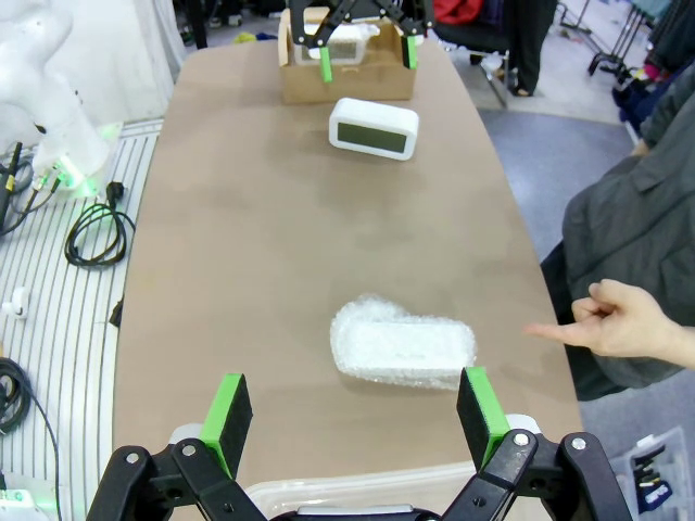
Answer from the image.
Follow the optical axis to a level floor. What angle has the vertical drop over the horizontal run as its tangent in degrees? 61
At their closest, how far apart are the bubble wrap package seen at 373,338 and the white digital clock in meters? 0.268
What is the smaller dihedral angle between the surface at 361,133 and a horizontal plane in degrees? 89
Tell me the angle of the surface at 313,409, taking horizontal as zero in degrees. 0
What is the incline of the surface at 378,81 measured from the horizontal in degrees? 87
